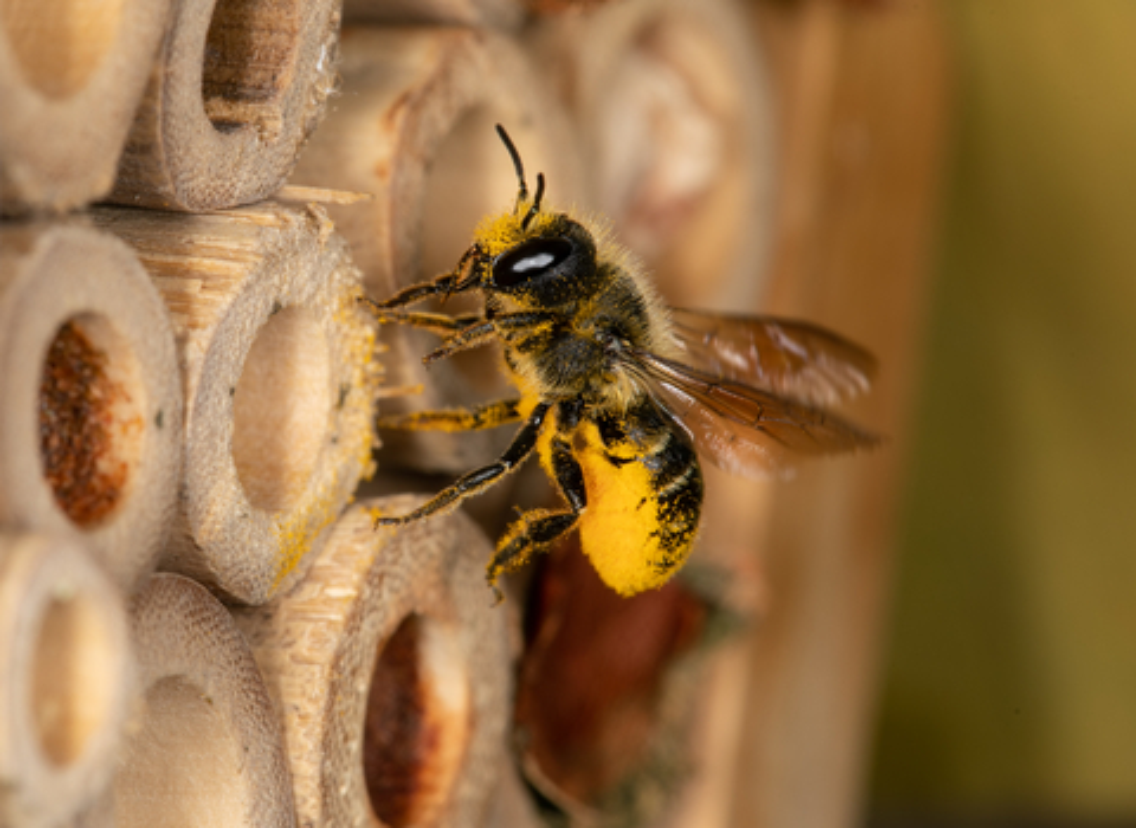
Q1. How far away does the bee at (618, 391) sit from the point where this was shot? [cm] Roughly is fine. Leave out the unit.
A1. 5

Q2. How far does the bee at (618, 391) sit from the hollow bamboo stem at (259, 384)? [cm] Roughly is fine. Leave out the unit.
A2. 1

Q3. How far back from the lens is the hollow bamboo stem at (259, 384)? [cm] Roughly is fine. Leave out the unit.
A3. 4

